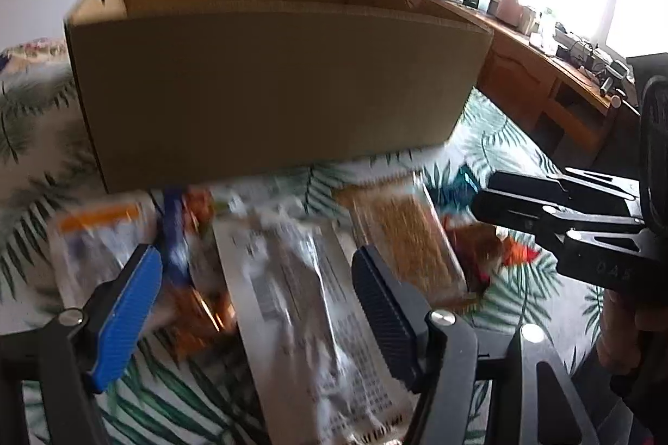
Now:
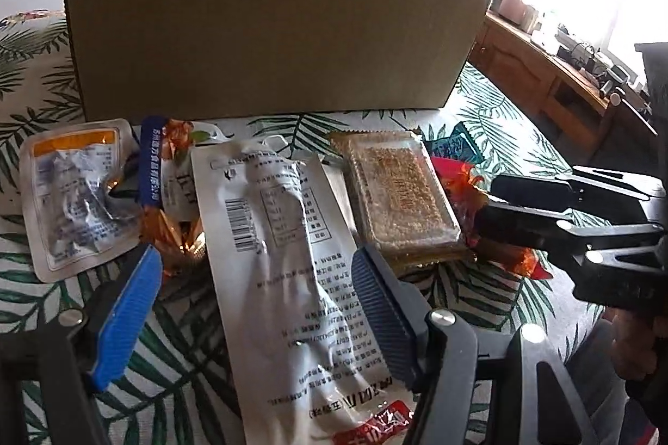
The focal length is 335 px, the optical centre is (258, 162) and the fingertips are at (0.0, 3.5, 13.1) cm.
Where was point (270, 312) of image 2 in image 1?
[295, 374]
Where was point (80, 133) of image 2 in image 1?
[103, 208]
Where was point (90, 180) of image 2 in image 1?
[120, 257]
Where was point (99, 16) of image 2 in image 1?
[111, 99]
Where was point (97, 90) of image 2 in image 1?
[114, 163]
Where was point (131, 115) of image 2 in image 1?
[150, 182]
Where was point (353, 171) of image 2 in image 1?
[361, 234]
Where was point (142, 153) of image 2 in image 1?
[167, 227]
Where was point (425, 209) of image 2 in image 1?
[432, 264]
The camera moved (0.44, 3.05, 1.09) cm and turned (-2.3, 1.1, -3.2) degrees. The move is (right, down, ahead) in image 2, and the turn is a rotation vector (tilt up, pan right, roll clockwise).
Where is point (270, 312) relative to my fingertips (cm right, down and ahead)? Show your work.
Match in image 1: (295, 374)
Lens distortion: too large to triangulate
Estimated depth ≈ 11.3 cm
Right of the camera ≈ 0.4 cm
Down from the camera ≈ 5.4 cm
Offset = (right, down, depth) - fingertips = (0.4, 5.4, 11.3) - (0.0, 3.5, 13.1) = (0.4, 1.9, -1.8) cm
Between the fingers? maybe
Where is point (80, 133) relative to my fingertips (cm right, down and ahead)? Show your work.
Match in image 1: (103, 208)
Lens distortion: too large to triangulate
Estimated depth ≈ 15.9 cm
Right of the camera ≈ -9.4 cm
Down from the camera ≈ -1.6 cm
Offset = (right, down, depth) - fingertips = (-9.4, -1.6, 15.9) - (0.0, 3.5, 13.1) = (-9.4, -5.1, 2.8) cm
Between the fingers? no
